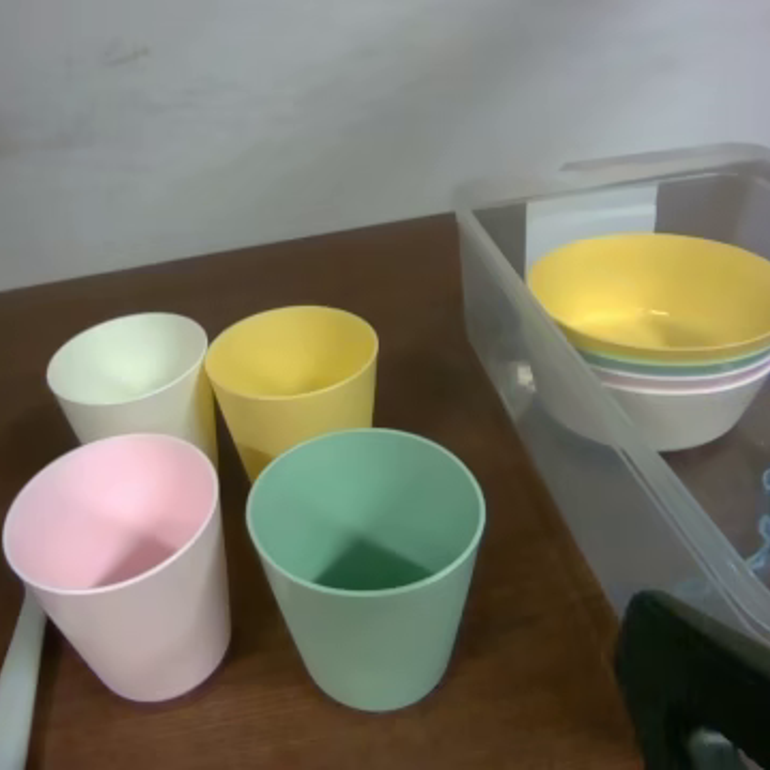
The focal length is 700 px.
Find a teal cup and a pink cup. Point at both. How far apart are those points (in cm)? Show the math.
Teal cup: at (366, 499), depth ≈ 26.8 cm
Pink cup: at (114, 552), depth ≈ 28.7 cm
Difference across the image ≈ 10.5 cm
Depth difference = 28.7 - 26.8 = 1.9 cm
Distance = √(difference across the image² + depth difference²) = √(10.5² + 1.9²) = 10.7 cm
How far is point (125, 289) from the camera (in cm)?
57.7
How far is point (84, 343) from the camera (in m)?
0.340
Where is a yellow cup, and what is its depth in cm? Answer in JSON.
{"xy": [296, 356], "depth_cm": 34.7}
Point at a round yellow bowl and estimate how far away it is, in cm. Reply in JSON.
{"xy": [657, 298], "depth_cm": 38.8}
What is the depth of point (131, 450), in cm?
27.1
